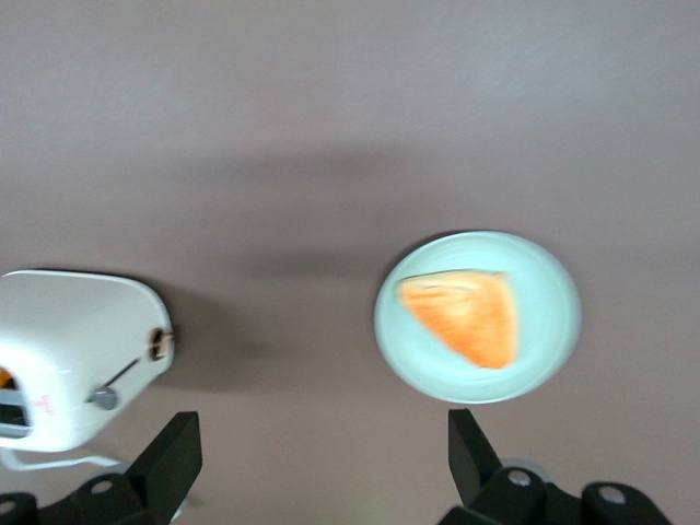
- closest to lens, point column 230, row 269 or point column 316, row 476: point column 230, row 269
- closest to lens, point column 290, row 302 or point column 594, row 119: point column 594, row 119
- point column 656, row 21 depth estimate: 35 cm
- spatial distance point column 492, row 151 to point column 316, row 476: 47 cm
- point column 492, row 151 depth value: 41 cm
